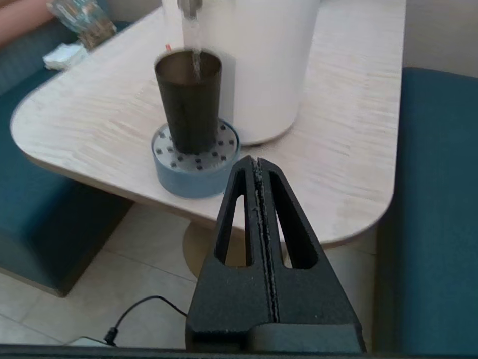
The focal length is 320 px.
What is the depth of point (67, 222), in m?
0.954
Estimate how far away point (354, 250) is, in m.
1.242
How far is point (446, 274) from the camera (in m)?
0.691
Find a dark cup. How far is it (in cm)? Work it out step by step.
Location: (189, 91)
Edge pixels: (184, 50), (207, 150)
Apparent span = √((207 - 184)² + (150 - 50)²) = 103 px
Physical span ≈ 12.5 cm
Distance from the camera = focal length · physical span / apparent span = 320 · 12.5 / 103 = 38.8 cm
